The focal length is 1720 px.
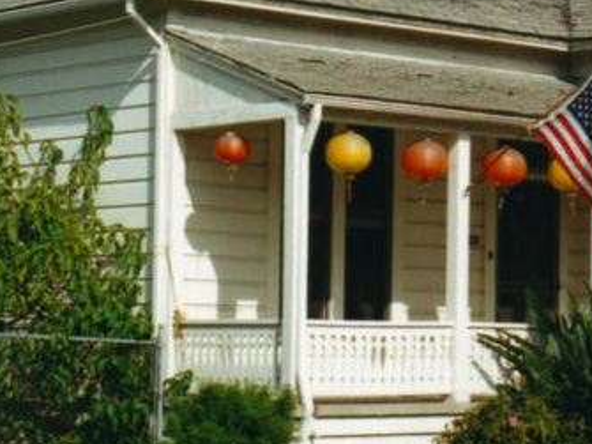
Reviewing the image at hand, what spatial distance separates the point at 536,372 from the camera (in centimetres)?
1618

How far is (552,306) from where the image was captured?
20155mm

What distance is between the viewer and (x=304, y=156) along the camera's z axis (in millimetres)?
15757

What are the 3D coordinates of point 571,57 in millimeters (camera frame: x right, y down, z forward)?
(3239, -1934, 20028)

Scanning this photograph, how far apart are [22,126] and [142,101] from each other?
2.19m

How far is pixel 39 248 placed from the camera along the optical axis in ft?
53.7

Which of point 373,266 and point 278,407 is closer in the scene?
point 278,407

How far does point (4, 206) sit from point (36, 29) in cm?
314

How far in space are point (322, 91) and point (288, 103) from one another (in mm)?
344

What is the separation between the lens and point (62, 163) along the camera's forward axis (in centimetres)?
1848

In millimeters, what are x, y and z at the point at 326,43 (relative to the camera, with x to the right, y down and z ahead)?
(321, -1905, 18326)

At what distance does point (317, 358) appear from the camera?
16.0 metres

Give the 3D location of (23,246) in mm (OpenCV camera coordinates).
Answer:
(-2563, 232, 16427)

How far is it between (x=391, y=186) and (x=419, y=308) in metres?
1.40

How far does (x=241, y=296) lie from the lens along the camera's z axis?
17773mm

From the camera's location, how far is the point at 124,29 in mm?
17883

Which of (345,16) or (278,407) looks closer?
(278,407)

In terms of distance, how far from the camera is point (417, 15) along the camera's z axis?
18.6 metres

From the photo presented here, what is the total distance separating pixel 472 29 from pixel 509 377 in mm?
4283

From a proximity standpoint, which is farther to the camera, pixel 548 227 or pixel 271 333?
pixel 548 227

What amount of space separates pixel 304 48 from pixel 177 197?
2208 mm
